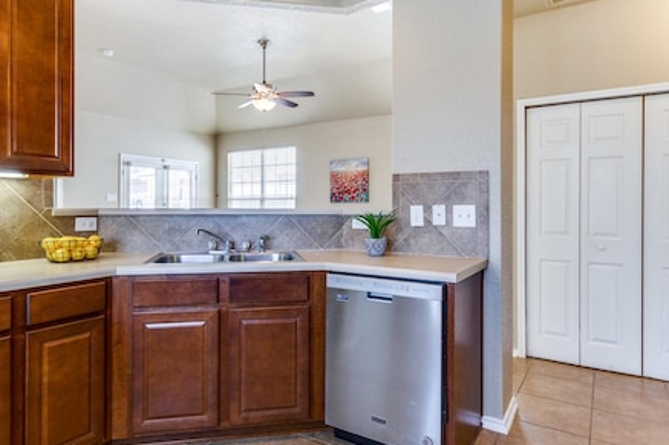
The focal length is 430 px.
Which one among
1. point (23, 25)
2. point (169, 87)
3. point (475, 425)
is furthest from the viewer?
point (169, 87)

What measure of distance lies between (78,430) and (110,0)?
328 centimetres

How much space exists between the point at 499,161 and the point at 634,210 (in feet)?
4.74

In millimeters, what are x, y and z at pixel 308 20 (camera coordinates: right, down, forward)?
(-251, -1929, 4016)

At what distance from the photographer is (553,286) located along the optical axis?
3.37 metres

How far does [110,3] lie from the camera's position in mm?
3550

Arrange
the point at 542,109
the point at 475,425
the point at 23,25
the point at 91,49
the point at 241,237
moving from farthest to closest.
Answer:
1. the point at 91,49
2. the point at 542,109
3. the point at 241,237
4. the point at 475,425
5. the point at 23,25

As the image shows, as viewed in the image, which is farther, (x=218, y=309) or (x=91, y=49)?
(x=91, y=49)

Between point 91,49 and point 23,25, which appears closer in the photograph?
point 23,25

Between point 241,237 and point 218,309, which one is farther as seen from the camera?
point 241,237

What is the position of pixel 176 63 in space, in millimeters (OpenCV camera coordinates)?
(-1987, -2009, 5276)

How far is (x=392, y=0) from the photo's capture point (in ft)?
8.55

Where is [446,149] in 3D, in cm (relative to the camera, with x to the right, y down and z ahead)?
(63, -42, 244)

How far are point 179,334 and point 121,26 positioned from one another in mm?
3421

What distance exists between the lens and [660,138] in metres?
2.97

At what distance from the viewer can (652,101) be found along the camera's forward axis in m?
2.97

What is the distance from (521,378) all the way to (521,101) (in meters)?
2.04

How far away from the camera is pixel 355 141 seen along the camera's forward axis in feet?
21.6

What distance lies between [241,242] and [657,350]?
2916 mm

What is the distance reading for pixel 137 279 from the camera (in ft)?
6.78

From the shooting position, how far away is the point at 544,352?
3430 millimetres

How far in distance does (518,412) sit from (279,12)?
3.55 metres

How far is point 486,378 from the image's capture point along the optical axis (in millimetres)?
2411
